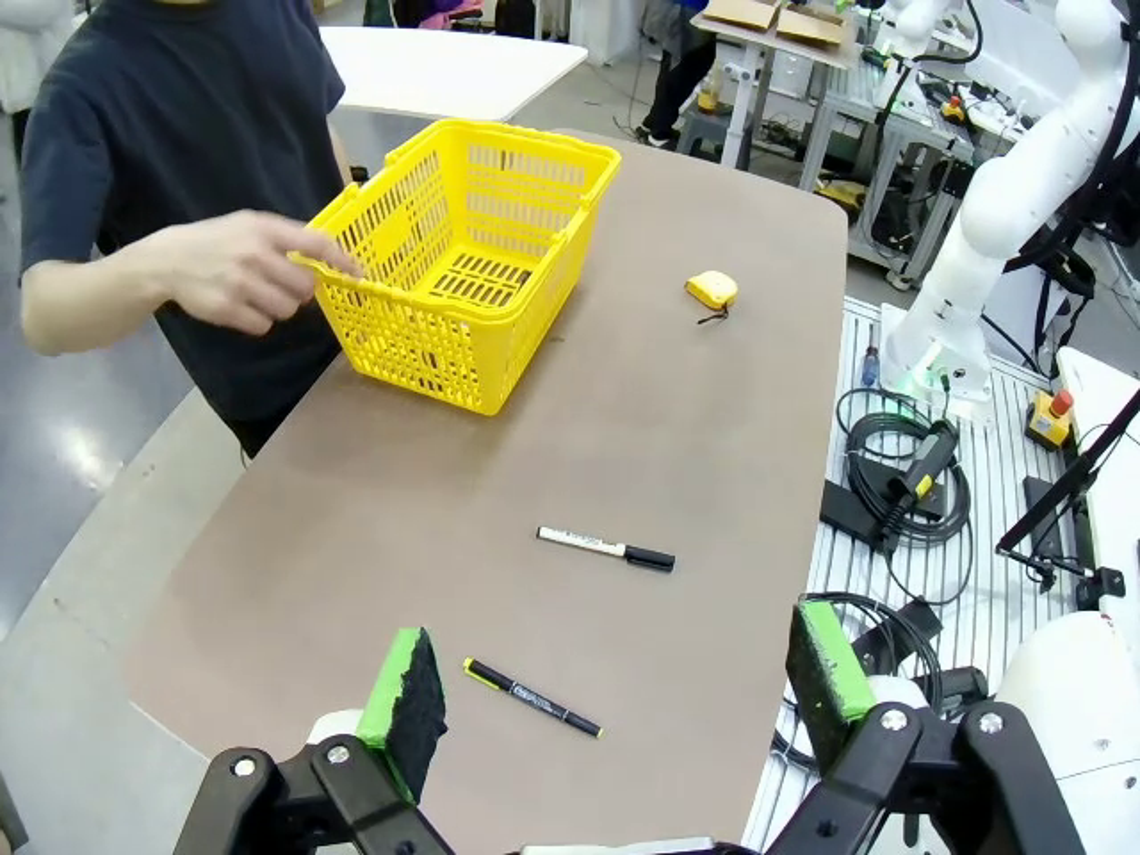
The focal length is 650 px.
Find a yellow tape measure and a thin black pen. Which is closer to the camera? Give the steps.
Yellow tape measure: pixel (713, 287), depth ≈ 85.3 cm
Thin black pen: pixel (529, 695), depth ≈ 52.1 cm
Comparison: 52.1 < 85.3
Closer to the camera: thin black pen
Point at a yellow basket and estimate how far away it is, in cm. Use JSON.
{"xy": [465, 257], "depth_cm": 88.2}
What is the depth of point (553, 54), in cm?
151.3
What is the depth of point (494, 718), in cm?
51.4
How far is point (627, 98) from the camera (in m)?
3.500
